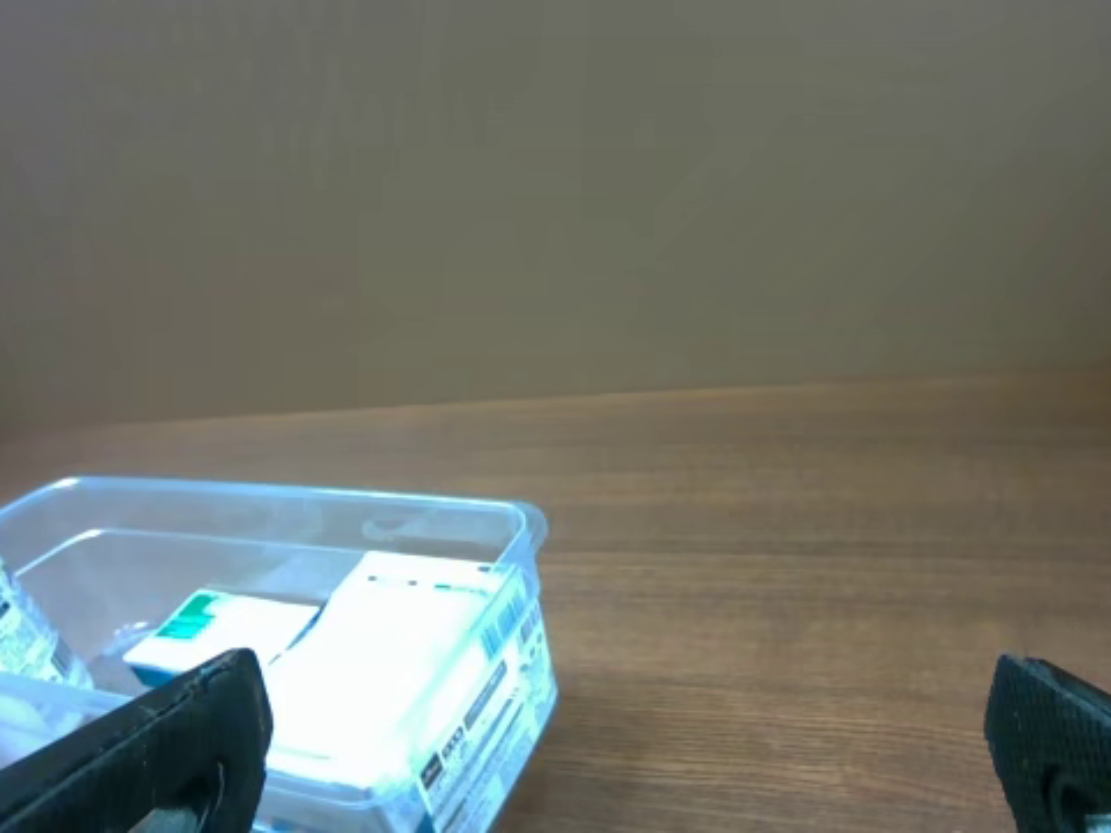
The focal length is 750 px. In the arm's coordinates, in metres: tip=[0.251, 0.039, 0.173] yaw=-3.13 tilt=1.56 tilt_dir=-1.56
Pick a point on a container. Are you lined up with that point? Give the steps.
Container: at (112, 542)
Where the gripper would land if it went straight down: below the picture
Error right in the picture: about -0.319 m
Error up in the picture: about 0.270 m
Picture right, in the arm's axes = (cos(yaw), sin(yaw)) = (cos(-3.13), sin(-3.13)) = (-1.000, -0.012)
Picture up, in the arm's axes = (-sin(yaw), cos(yaw)) = (0.012, -1.000)
Move = error right * picture right + error up * picture up = -0.319 * (-1.000, -0.012) + 0.270 * (0.012, -1.000) = (0.322, -0.266) m
New position = tip + move = (0.251, 0.039) + (0.322, -0.266) = (0.573, -0.227) m
Distance to move = sqrt(0.322^2 + (-0.266)^2) = 0.418 m
Lined up (within 0.02 m)? 0.418 >= 0.02, so no
